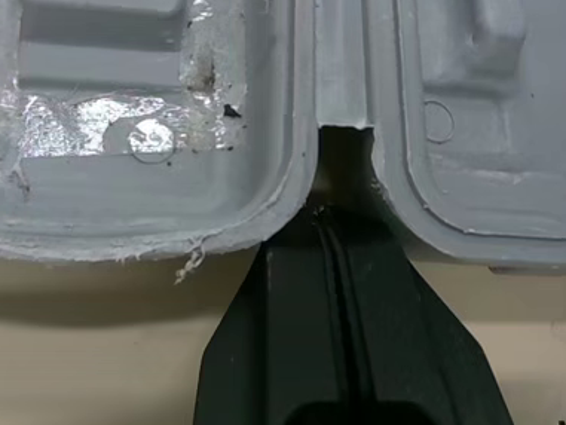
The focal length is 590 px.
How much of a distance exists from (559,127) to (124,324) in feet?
0.278

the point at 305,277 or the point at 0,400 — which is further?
the point at 0,400

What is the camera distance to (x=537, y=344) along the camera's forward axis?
0.355 feet

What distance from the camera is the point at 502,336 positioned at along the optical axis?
4.20 inches

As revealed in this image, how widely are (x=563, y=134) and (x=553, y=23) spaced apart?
0.022m

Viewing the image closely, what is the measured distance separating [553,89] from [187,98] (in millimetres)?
67

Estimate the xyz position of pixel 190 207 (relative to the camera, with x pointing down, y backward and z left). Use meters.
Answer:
(-0.001, -0.088, 0.014)

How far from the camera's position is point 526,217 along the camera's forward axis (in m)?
0.084

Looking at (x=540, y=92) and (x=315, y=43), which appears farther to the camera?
(x=540, y=92)

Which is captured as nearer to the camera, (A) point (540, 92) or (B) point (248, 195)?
(B) point (248, 195)

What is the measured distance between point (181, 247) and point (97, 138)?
0.029 m

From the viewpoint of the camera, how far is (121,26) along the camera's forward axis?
0.091 m

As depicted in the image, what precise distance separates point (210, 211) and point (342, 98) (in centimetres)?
2.5

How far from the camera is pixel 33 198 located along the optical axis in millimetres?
85

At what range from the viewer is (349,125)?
0.265ft

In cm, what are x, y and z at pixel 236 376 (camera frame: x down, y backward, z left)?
(1.8, -6.4, 0.5)

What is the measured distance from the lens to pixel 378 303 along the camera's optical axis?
0.227 feet

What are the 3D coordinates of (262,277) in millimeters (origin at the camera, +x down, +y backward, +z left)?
(8, -75, 3)

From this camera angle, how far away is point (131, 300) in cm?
9.7

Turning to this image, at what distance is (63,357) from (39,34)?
0.052m

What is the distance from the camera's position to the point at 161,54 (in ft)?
0.300

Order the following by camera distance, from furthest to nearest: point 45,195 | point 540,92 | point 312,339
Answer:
point 540,92
point 45,195
point 312,339

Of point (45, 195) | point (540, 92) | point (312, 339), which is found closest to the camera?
point (312, 339)
